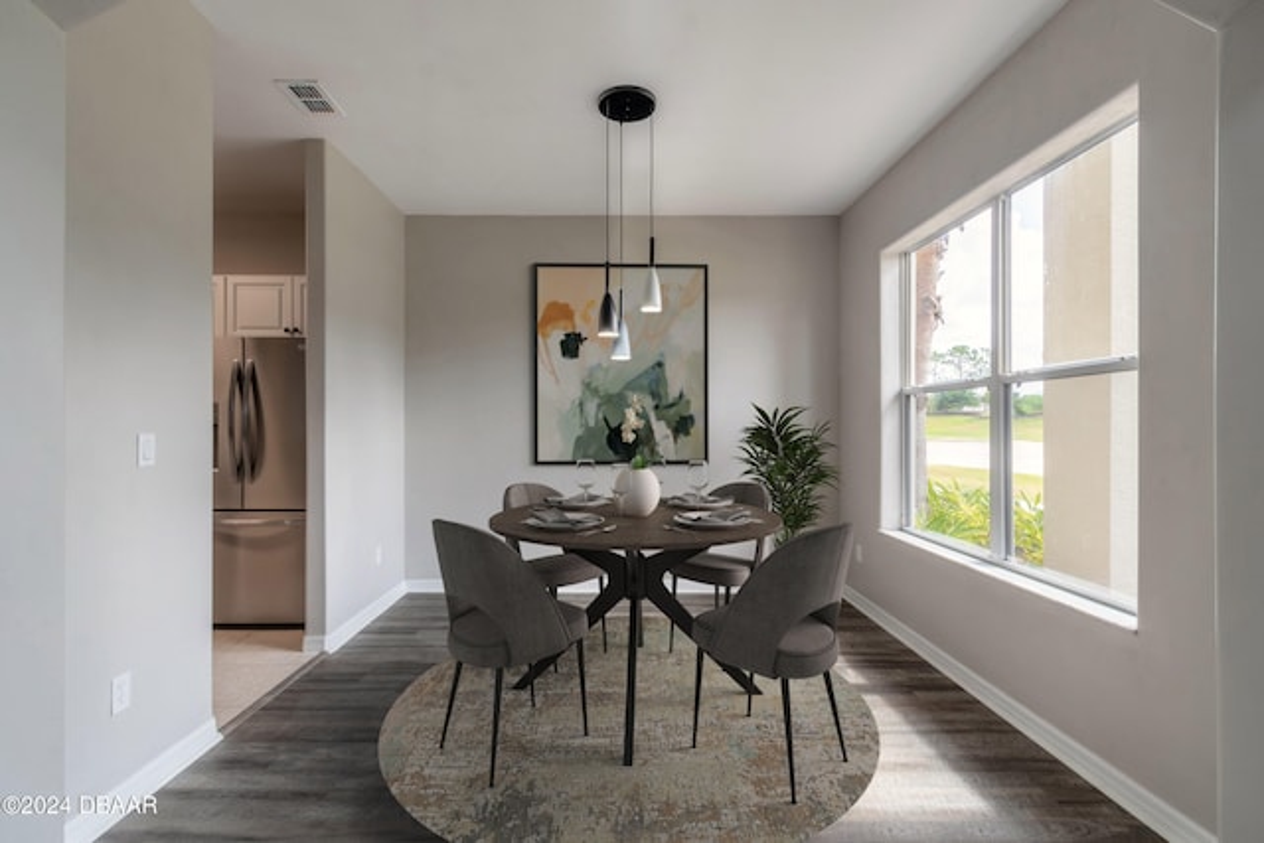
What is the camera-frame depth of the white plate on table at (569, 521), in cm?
222.3
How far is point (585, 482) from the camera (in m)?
4.375
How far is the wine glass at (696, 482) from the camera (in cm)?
441.4
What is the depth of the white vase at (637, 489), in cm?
253.3
